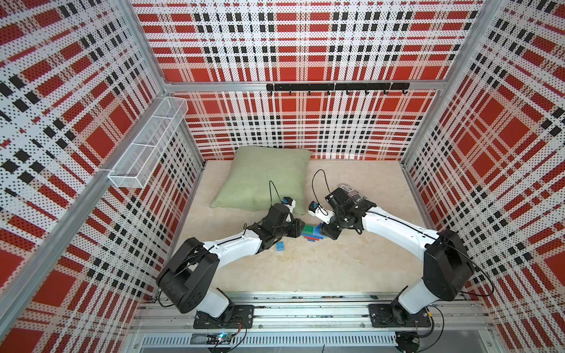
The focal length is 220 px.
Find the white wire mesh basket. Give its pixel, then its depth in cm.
(134, 170), 69.6 cm
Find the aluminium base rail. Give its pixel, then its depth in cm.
(250, 321), 73.6 cm
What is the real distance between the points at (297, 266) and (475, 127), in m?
0.854
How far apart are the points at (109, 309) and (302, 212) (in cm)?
69.8
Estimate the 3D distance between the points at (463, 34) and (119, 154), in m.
1.257
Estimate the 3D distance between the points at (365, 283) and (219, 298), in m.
0.535
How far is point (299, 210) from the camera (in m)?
0.919
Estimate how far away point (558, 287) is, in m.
0.552
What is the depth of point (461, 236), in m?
0.870
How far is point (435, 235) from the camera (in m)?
0.479
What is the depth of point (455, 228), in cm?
90.7
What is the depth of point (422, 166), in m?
1.125
